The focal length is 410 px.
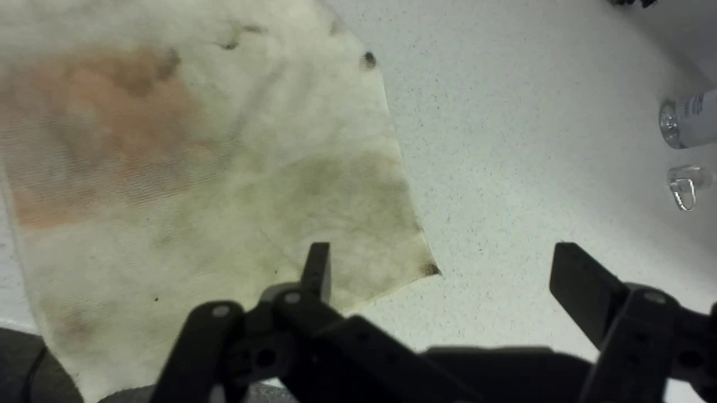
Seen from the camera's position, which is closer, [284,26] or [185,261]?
[185,261]

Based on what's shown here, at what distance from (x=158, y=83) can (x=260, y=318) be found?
239mm

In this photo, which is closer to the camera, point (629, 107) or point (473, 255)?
point (473, 255)

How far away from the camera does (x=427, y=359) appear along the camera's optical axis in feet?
0.28

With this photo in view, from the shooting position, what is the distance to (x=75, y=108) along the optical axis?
0.27 metres

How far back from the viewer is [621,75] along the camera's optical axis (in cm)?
57.8

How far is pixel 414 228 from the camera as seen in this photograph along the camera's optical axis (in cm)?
37.7

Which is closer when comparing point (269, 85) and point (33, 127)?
point (33, 127)

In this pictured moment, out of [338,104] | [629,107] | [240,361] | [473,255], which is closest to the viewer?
[240,361]

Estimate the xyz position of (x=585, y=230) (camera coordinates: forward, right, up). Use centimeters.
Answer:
(49.6, 27.1, -3.5)

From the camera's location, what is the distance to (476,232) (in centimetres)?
41.3

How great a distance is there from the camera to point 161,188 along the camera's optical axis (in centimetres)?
28.2

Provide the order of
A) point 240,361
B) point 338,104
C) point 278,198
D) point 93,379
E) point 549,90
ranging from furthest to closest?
point 549,90 → point 338,104 → point 278,198 → point 93,379 → point 240,361

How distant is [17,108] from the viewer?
25.1 cm

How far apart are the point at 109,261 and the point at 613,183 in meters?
0.56

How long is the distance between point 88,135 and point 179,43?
0.296 ft

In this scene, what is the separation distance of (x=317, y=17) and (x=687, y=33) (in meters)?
0.66

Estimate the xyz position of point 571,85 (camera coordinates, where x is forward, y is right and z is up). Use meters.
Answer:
(0.523, 0.268, 0.149)

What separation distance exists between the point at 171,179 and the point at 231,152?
4.6 centimetres

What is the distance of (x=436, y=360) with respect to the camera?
9.3 cm

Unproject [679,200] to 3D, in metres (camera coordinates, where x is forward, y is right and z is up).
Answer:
(0.606, 0.470, 0.003)

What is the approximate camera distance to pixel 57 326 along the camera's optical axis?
0.25 meters

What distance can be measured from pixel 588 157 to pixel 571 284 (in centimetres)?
43.9
